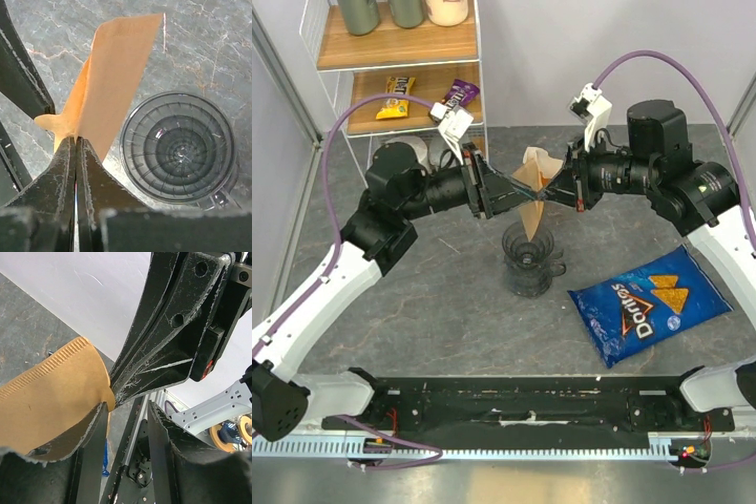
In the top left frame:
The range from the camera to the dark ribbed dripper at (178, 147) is 39.3 cm.
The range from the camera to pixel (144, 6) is 55.8 cm.
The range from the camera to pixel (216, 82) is 50.3 cm.
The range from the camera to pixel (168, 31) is 53.9 cm.
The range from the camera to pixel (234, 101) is 49.1 cm.
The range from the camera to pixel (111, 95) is 16.2 cm.
